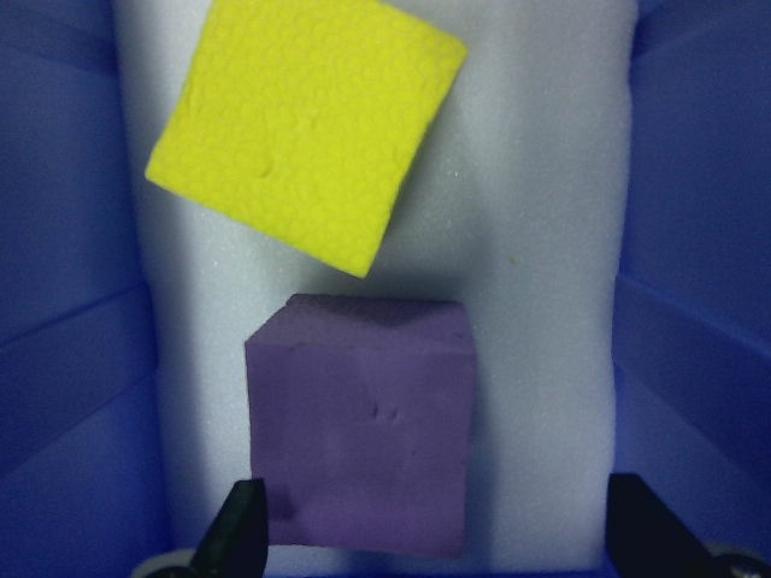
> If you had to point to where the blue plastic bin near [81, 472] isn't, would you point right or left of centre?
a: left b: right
b
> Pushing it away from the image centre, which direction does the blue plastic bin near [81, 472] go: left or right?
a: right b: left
b
